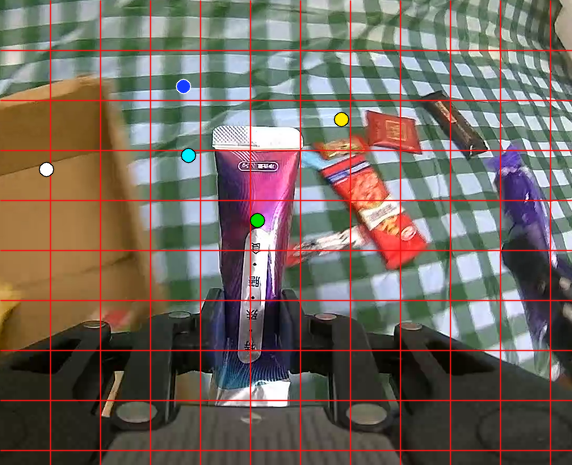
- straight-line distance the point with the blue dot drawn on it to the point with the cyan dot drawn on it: 4.3 inches
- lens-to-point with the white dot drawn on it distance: 13.8 inches
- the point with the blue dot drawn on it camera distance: 18.3 inches
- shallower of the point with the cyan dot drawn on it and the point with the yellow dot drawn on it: The point with the cyan dot drawn on it
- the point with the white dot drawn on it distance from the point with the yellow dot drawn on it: 14.3 inches
